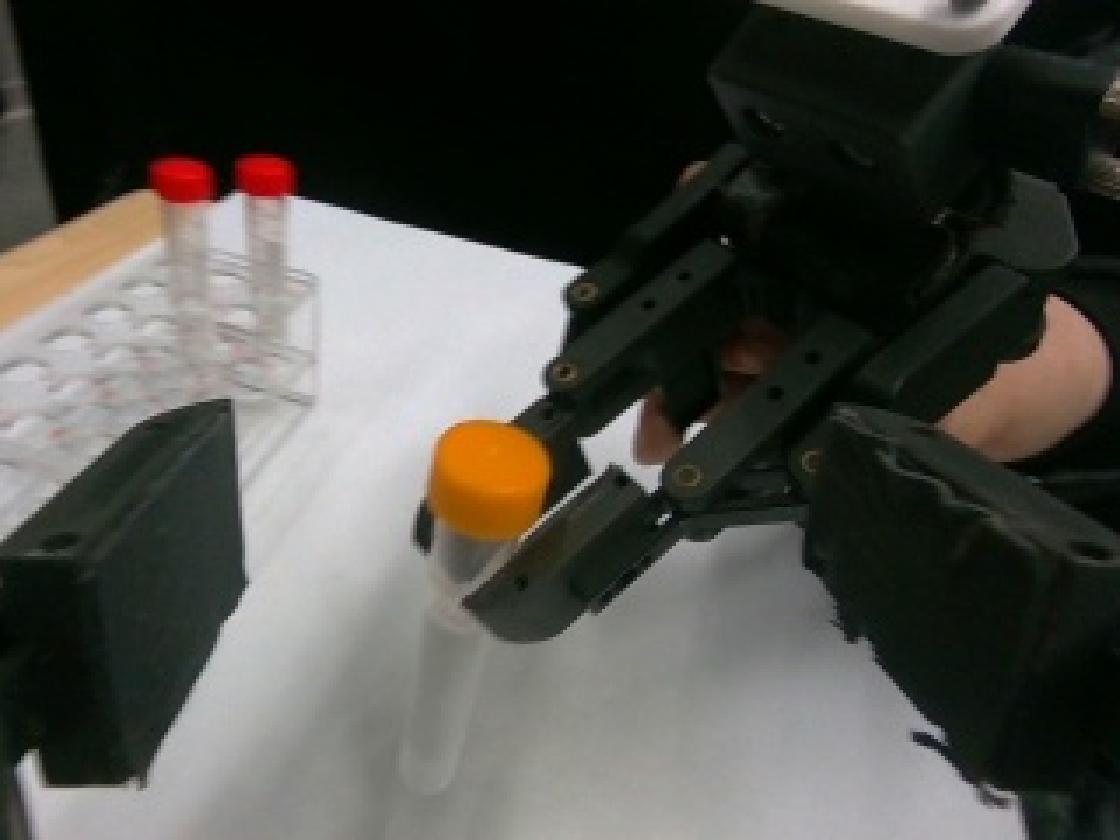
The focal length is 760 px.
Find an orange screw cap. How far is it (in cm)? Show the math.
Location: (495, 467)
Edge pixels: (431, 466), (543, 494)
Span in the image = sqrt((543 - 431)**2 + (494 - 466)**2) = 115 px
Physical span ~ 2.0 cm
Depth = focal length * physical span / span in the image = 760 * 2.0 / 115 = 13.2 cm
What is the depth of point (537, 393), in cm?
42.0
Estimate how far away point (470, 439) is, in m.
0.14
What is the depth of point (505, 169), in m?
1.02
